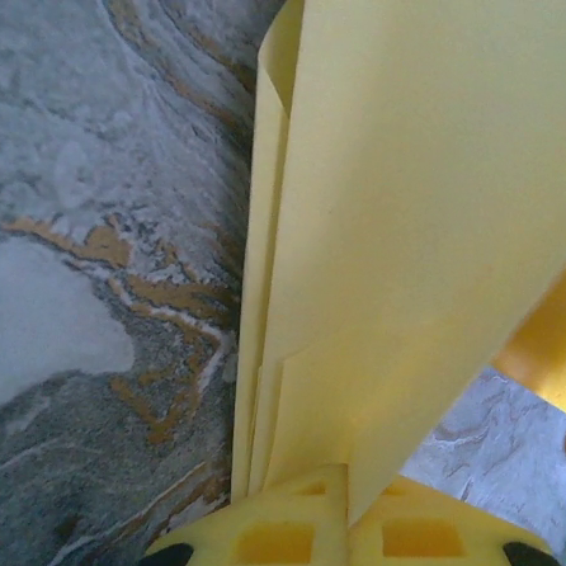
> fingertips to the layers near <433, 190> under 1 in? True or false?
False
